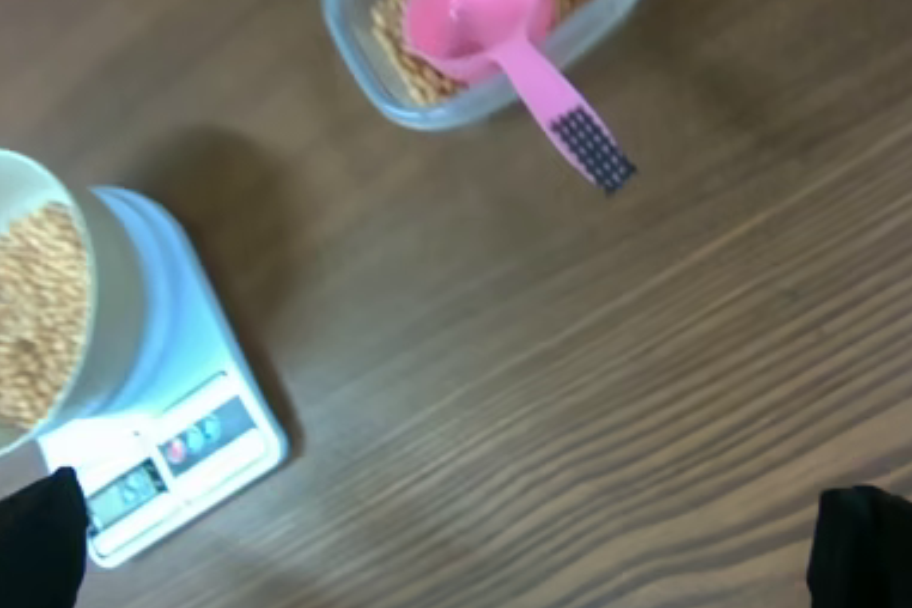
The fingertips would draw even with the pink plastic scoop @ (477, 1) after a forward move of 34cm.
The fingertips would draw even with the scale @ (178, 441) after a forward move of 29cm.
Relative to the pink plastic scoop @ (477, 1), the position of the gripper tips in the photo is lower.
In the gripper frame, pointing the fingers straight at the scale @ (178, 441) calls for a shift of 17cm left and 23cm down.
